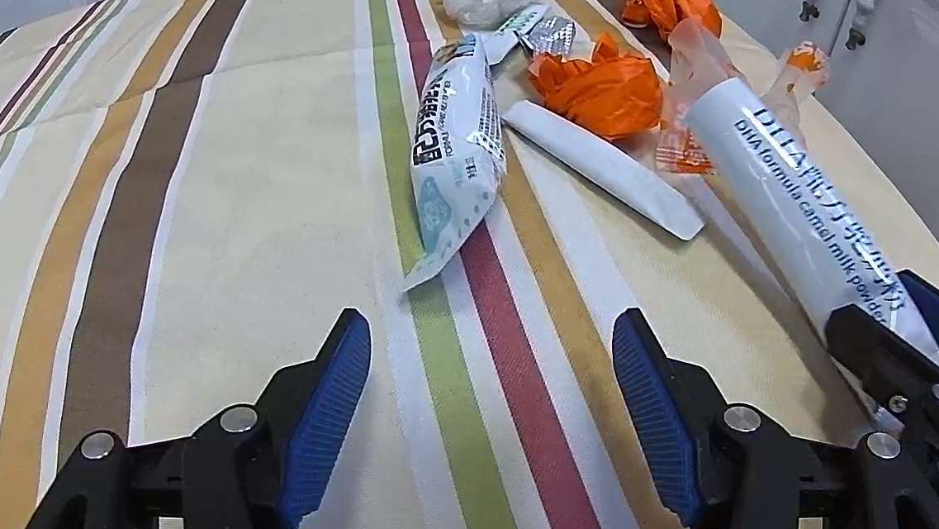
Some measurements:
distance camera to the grey-white wrapper (inches): 7
the white strip z-depth (inches): 8
sensor-to-long white milk powder pouch distance (inches): 6
the striped tablecloth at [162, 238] depth from viewpoint (inches): 7
